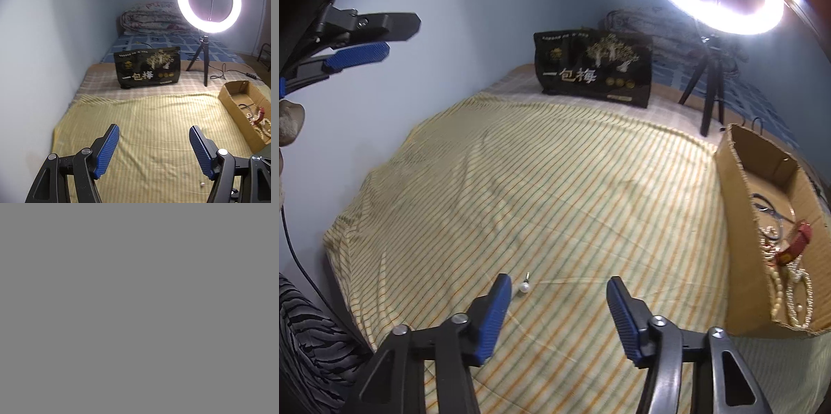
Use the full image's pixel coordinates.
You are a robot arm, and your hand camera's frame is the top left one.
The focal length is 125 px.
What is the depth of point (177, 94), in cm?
44.7
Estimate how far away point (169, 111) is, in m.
0.384
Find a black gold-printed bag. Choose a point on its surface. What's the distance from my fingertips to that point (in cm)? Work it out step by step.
Where the fingertips would meet: pixel (152, 126), depth ≈ 13.1 cm
Black gold-printed bag: pixel (149, 68), depth ≈ 44.3 cm
Ahead = object depth − fingertip depth = 44.3 − 13.1 = 31.2 cm
Right of the fingertips ≈ -1.4 cm
Down from the fingertips ≈ -12.9 cm
Straight-line distance = √(ahead² + right² + down²) = √(31.2² + (-1.4)² + (-12.9)²) = 33.8 cm
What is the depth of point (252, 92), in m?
0.395
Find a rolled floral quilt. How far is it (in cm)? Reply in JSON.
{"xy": [151, 19], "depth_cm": 99.7}
